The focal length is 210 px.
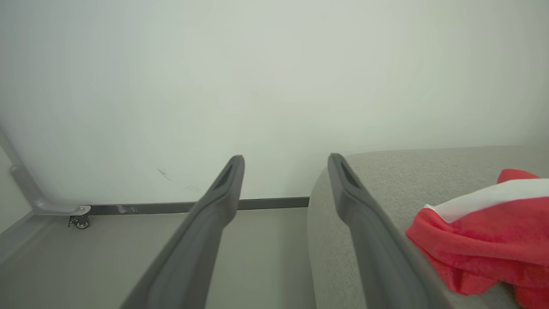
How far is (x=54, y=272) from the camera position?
0.572 meters

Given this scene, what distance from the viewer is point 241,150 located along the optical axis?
65.5 cm

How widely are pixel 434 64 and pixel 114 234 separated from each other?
1.072m

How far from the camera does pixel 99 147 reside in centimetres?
65.2

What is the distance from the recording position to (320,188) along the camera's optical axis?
43.8 cm

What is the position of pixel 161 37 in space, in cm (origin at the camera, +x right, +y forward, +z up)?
(-27.7, 50.8, 32.8)

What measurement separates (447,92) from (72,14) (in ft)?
3.198

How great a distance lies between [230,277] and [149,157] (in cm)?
44.4

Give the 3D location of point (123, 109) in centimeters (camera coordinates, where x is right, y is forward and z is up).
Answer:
(-43.0, 59.5, 17.7)

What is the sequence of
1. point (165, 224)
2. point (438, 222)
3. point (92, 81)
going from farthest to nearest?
point (165, 224) → point (92, 81) → point (438, 222)

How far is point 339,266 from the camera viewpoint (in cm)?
27.2

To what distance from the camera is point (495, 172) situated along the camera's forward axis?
0.299 m

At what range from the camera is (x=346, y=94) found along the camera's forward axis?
1.859ft

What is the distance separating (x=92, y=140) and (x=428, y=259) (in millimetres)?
856

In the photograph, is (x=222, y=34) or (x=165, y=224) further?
(x=165, y=224)

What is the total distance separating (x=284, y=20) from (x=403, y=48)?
29.6 cm

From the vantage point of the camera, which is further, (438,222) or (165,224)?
(165,224)

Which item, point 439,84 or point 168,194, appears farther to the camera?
point 168,194

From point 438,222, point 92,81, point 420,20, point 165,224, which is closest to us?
point 438,222

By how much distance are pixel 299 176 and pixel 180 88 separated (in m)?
0.434

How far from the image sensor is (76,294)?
0.523m

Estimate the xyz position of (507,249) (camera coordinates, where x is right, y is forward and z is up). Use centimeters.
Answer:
(17.6, 15.0, -5.9)

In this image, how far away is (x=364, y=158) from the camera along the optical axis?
41.0cm
